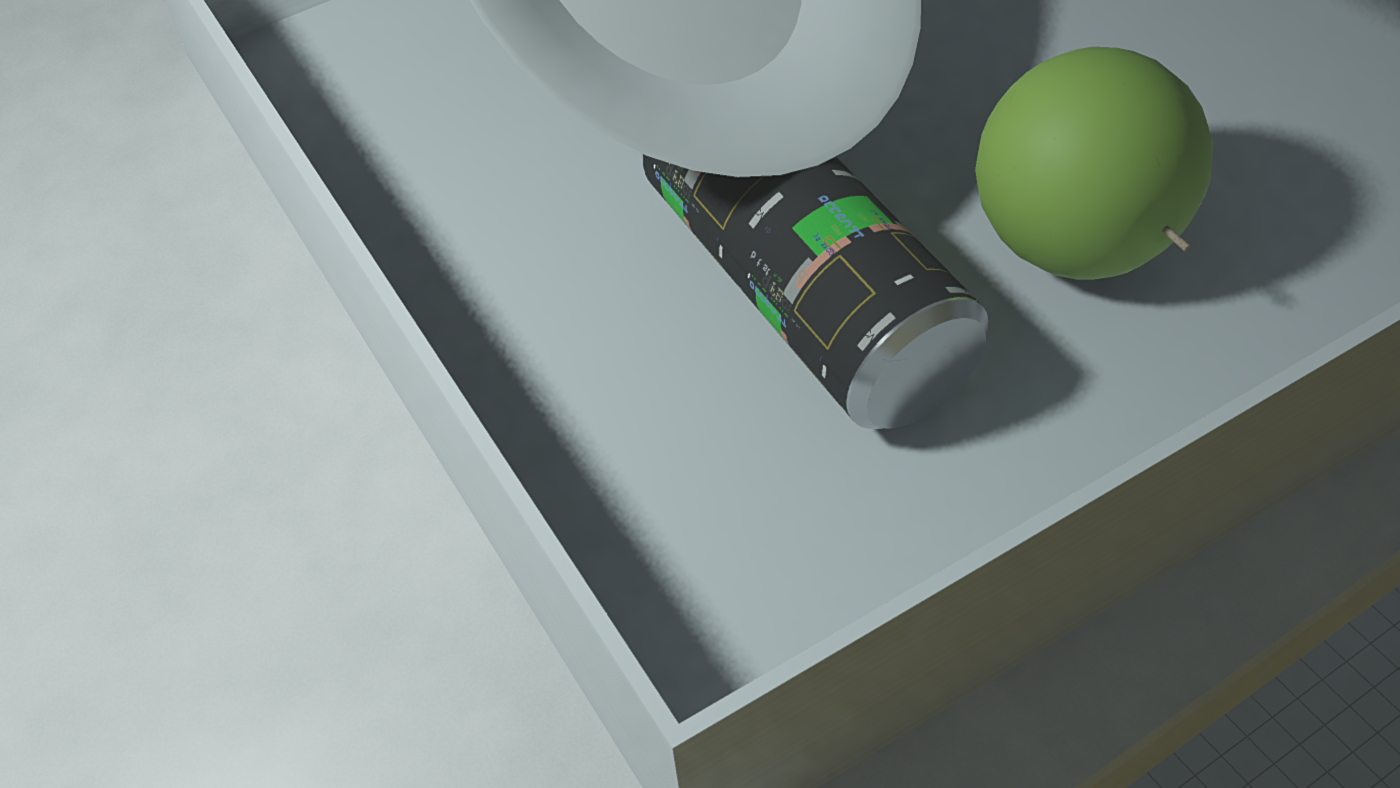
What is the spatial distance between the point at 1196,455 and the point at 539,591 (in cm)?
18.2

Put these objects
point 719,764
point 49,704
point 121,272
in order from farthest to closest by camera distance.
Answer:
point 121,272 > point 49,704 > point 719,764

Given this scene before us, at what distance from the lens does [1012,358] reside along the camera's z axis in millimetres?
504

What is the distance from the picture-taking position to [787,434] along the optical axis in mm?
490

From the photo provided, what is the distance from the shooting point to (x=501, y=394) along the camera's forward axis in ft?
1.66

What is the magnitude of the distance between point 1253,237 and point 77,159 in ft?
1.44

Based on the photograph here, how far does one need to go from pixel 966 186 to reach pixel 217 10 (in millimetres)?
307

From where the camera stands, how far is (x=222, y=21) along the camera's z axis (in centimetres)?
61.8

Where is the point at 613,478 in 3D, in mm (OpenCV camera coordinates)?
(-27, 27, 484)

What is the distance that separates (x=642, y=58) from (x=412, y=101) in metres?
0.14

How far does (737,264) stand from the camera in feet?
1.62

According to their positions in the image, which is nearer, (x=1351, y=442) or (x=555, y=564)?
(x=555, y=564)

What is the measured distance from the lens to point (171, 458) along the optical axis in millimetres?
501

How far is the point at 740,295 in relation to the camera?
0.53m

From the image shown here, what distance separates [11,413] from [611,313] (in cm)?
20.6

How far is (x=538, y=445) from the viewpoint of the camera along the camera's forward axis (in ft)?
1.62

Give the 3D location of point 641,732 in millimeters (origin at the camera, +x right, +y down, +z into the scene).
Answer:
(-15, 84, 380)

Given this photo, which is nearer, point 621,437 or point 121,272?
point 621,437

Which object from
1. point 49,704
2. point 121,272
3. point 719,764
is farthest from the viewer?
point 121,272

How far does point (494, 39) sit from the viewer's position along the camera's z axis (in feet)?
2.02

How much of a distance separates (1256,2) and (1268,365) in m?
0.19

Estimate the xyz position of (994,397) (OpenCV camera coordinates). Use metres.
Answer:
(0.096, 0.001, 0.495)
